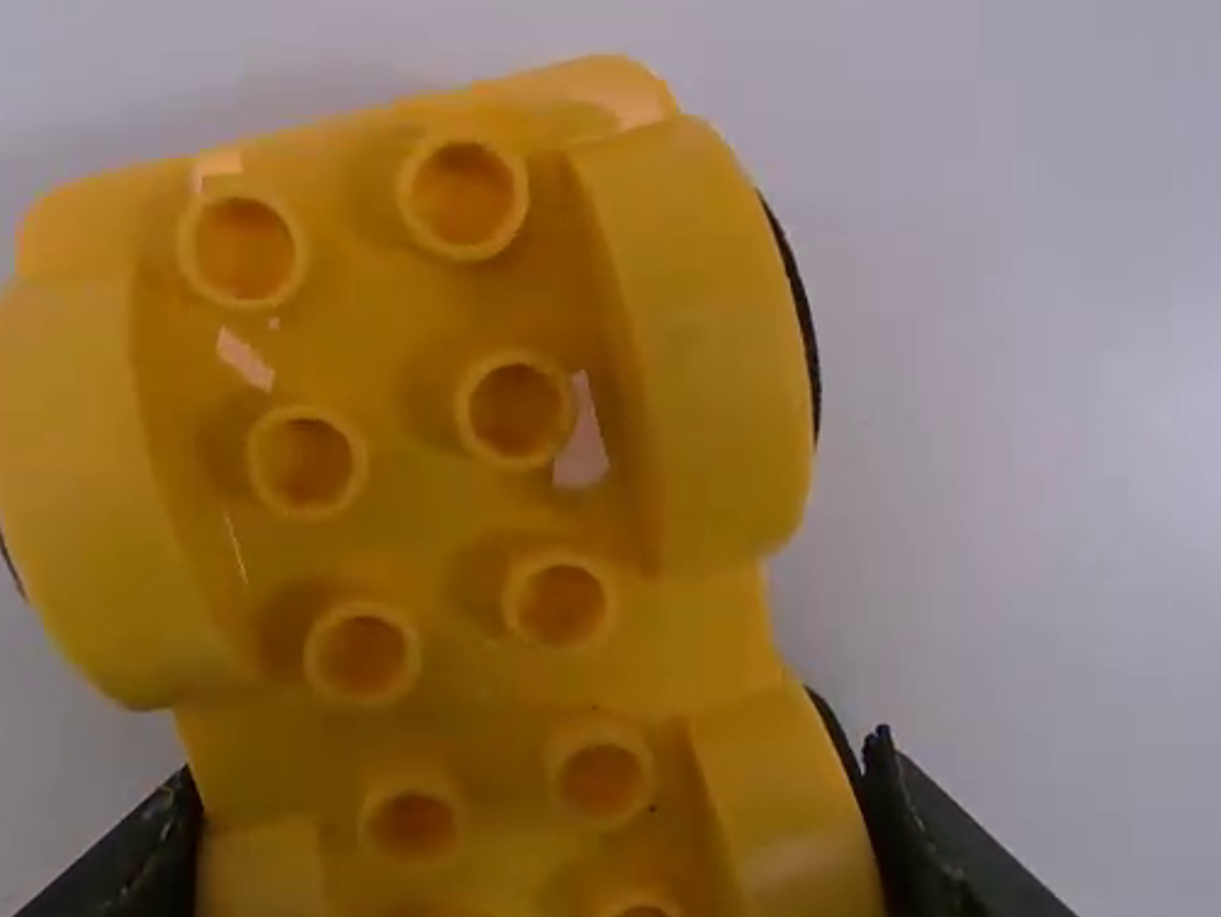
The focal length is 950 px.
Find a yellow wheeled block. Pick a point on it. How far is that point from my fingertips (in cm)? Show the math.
Where the fingertips would meet: pixel (497, 823), depth ≈ 9.5 cm
Yellow wheeled block: pixel (400, 414), depth ≈ 6.7 cm
Forward = object depth - fingertip depth = 6.7 - 9.5 = -2.8 cm
Right of the fingertips ≈ -0.7 cm
Down from the fingertips ≈ -3.9 cm
Distance = √(forward² + right² + down²) = √((-2.8)² + (-0.7)² + (-3.9)²) = 4.9 cm
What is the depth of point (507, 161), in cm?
6.2
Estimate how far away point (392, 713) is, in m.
0.07
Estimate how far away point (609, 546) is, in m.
0.07
